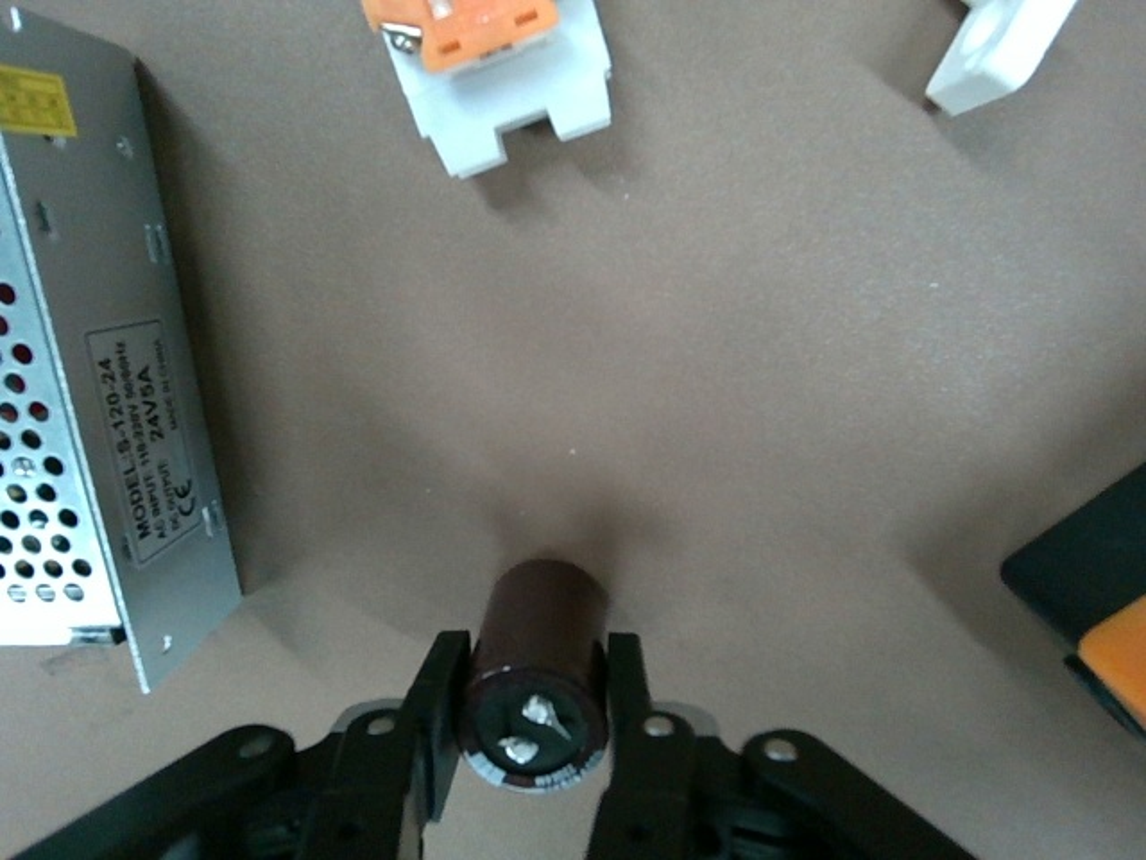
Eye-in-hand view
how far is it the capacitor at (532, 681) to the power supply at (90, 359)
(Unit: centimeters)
10.1

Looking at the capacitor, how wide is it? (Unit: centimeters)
2.6

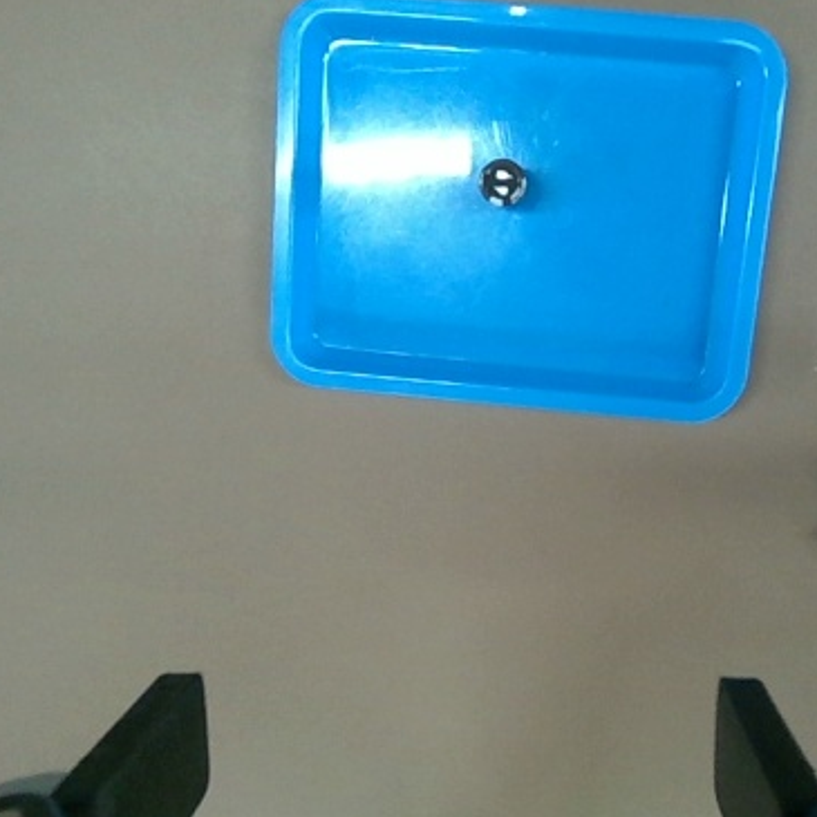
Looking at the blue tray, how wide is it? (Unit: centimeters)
33.5

